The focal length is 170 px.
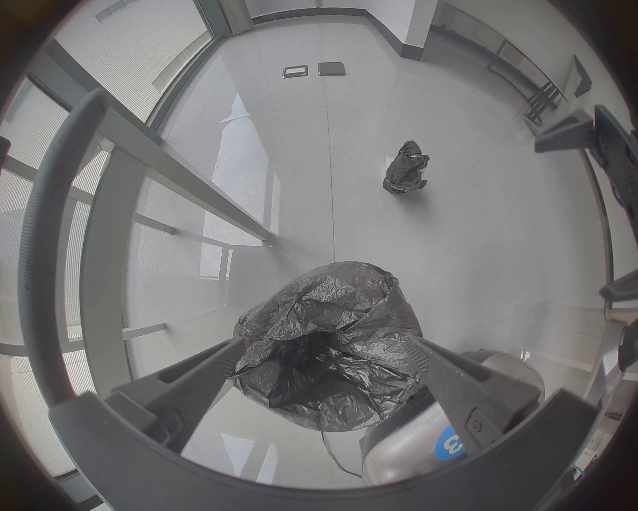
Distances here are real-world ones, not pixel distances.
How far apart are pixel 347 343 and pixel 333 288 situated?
0.301 ft

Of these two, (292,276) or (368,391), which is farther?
(292,276)

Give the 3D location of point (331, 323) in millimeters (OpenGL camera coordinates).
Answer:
(15, -80, -196)

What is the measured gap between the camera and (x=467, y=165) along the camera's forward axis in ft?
1.492

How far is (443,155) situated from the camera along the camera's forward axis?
46.4cm

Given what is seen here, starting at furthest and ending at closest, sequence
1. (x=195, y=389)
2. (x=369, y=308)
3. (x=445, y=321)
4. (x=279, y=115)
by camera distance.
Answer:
(x=279, y=115) > (x=445, y=321) > (x=369, y=308) > (x=195, y=389)

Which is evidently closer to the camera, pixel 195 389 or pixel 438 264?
pixel 195 389

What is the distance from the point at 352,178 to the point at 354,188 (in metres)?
0.033

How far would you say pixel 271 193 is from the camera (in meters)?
0.479

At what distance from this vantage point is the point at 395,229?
0.445 m

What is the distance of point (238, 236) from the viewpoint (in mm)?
468

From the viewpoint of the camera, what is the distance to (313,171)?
0.480 meters

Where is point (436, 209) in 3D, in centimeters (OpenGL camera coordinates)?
(35.1, 14.0, -44.4)

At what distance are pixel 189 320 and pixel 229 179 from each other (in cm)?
46.9

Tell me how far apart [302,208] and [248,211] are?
0.161 m

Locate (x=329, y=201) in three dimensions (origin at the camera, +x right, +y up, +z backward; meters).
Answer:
(0.030, 0.152, -0.465)

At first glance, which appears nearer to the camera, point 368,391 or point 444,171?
point 368,391

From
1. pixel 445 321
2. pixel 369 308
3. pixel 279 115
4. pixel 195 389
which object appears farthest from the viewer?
pixel 279 115

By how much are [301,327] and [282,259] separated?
29.0 cm

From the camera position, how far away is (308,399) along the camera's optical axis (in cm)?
19.4

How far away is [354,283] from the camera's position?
19.6 cm

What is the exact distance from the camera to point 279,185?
481 millimetres

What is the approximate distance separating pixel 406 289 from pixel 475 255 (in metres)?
0.267
